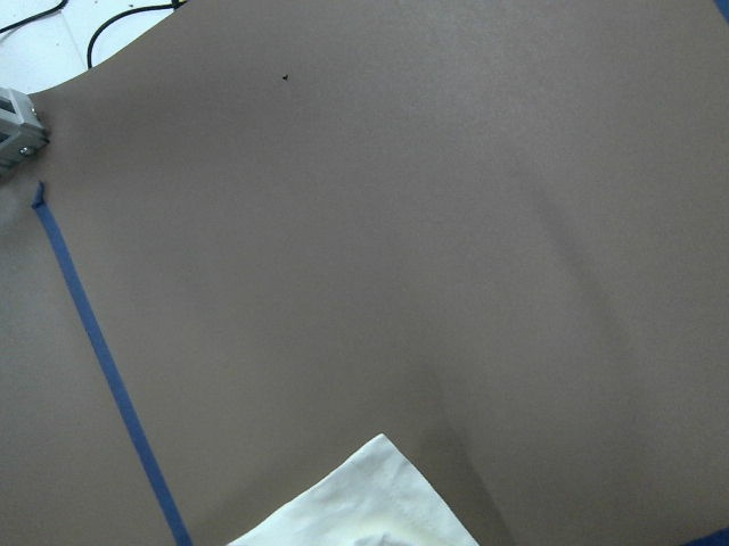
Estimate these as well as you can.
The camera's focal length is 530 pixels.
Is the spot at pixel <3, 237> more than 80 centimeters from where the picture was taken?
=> No.
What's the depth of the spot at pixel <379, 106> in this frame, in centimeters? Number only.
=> 29.8
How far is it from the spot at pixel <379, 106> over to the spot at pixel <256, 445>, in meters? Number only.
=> 0.209
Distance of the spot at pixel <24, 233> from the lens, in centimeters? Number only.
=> 35.5
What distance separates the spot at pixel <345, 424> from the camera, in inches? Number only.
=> 11.7
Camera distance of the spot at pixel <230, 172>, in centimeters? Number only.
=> 32.0
